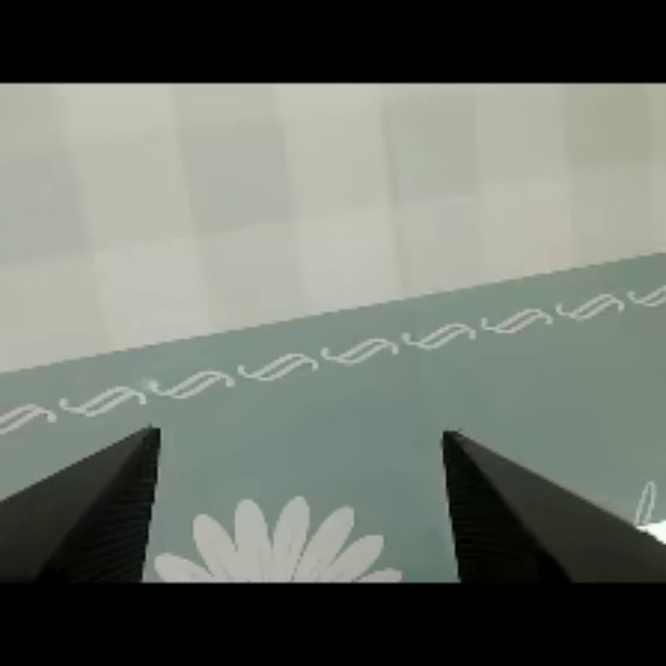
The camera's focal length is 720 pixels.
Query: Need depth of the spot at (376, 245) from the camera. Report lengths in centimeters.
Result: 29.5 centimeters
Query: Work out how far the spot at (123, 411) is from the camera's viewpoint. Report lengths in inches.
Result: 11.2 inches
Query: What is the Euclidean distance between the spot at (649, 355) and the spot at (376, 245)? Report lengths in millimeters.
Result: 141 millimeters
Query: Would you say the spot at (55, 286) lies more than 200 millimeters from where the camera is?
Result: yep
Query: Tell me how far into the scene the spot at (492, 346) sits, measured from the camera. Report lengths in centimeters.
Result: 31.2 centimeters
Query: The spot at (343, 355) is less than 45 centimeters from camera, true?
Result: yep
